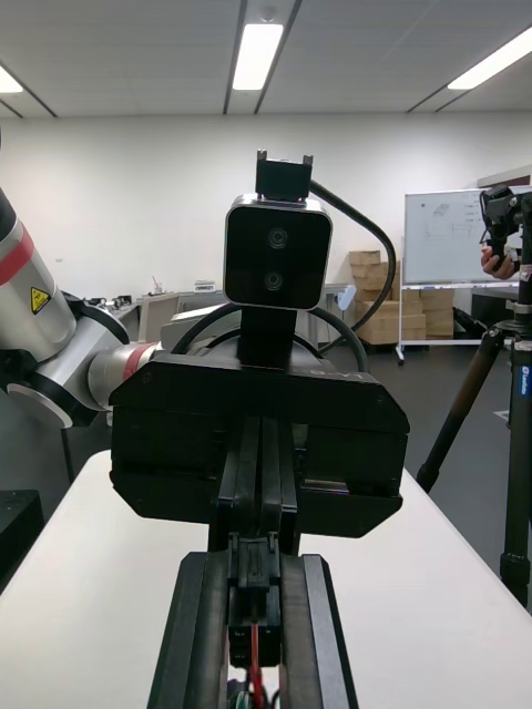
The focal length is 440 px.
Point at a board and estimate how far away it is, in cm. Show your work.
Pixel: (438, 237)
Endpoints: (445, 192), (447, 283)
Size in the image = √((447 - 445)² + (283 - 192)²) = 91 px
Actual size ≈ 92.7 cm
Distance = focal length × actual size / size in the image = 440 × 92.7 / 91 = 448.2 cm
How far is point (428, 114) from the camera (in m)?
5.103
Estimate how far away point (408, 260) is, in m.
4.622
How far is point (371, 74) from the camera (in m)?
4.067
